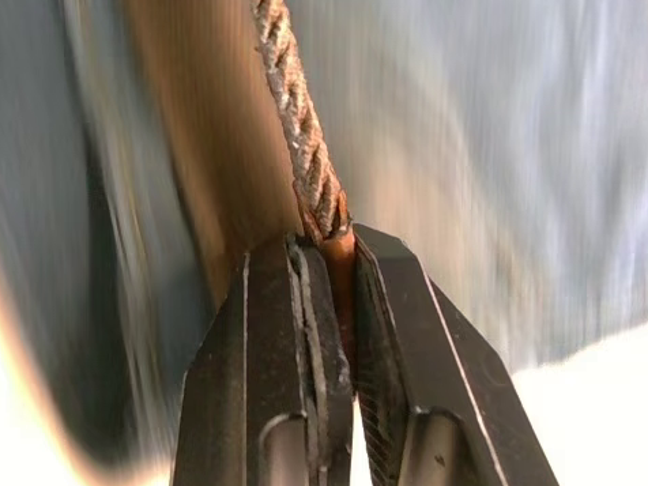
Query: dist the strap at pixel (x=279, y=68) to pixel (x=267, y=52)?
Result: ~4 mm
Query: Need depth of the strap at pixel (x=279, y=68) from the camera.
Result: ~85 mm
Query: Please estimate how far pixel (x=34, y=23) lies from pixel (x=112, y=70).
Result: ~17 mm
Query: Which is the more faraway one, pixel (x=413, y=361) or pixel (x=112, y=70)?
Result: pixel (x=112, y=70)
